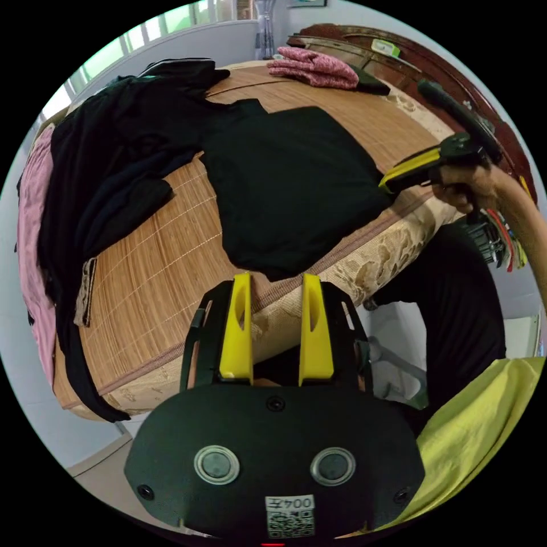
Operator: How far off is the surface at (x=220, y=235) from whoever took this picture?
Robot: 23.3 cm
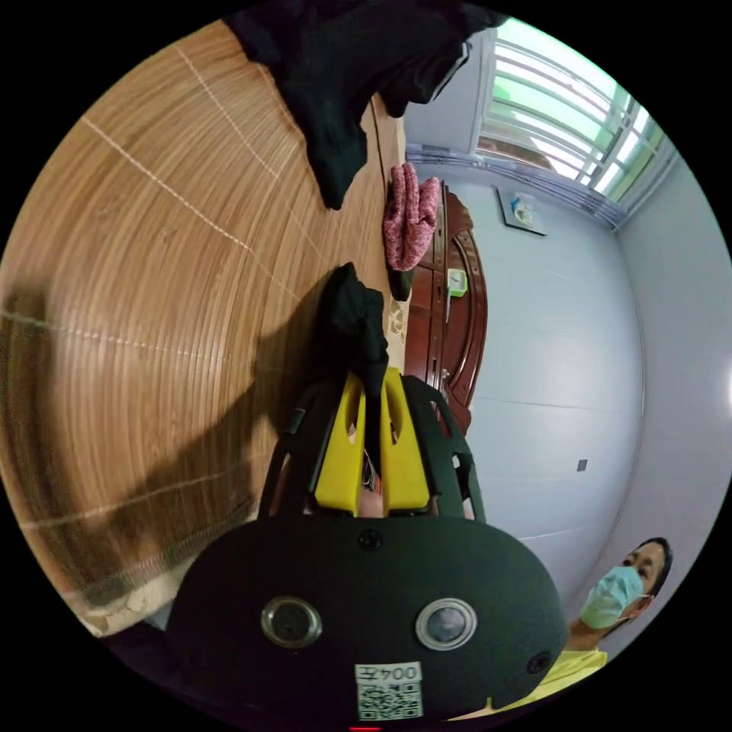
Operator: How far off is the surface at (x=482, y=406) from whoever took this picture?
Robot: 152.3 cm
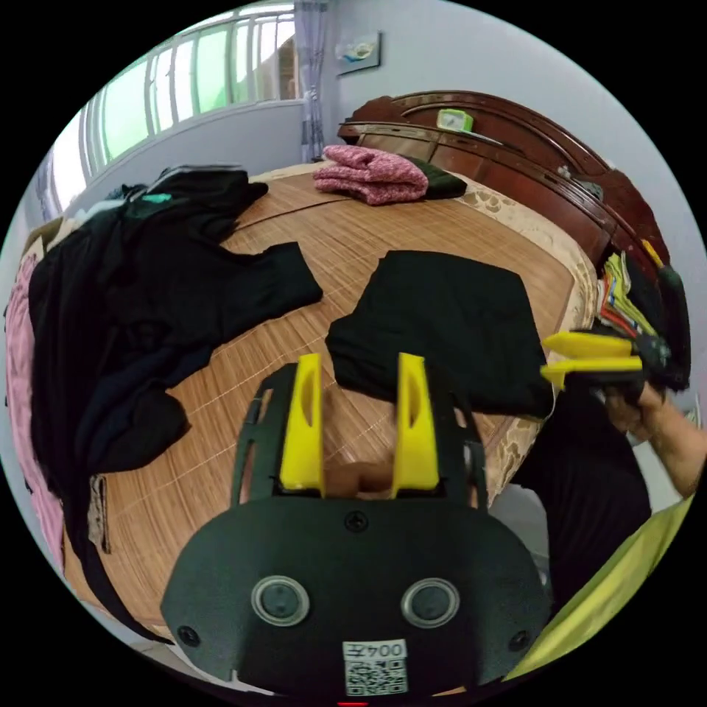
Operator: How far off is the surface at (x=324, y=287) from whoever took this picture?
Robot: 37.5 cm
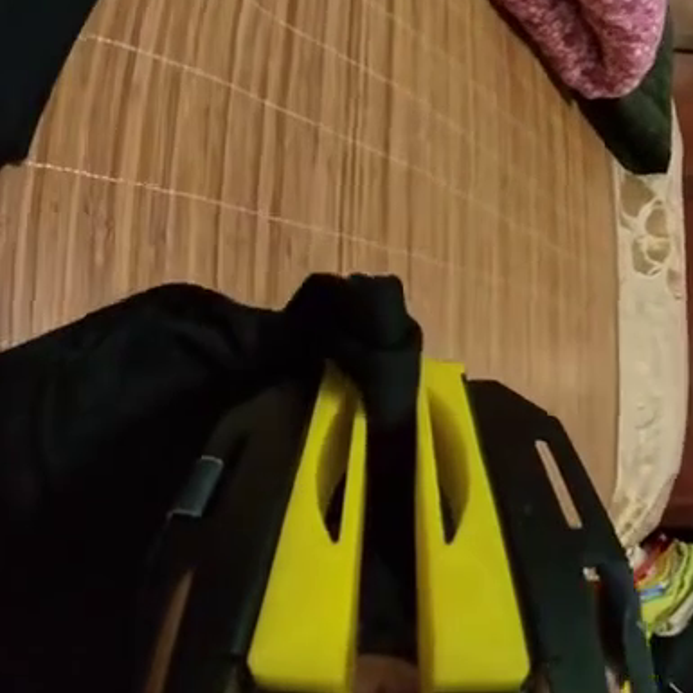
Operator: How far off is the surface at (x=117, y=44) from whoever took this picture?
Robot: 20.9 cm
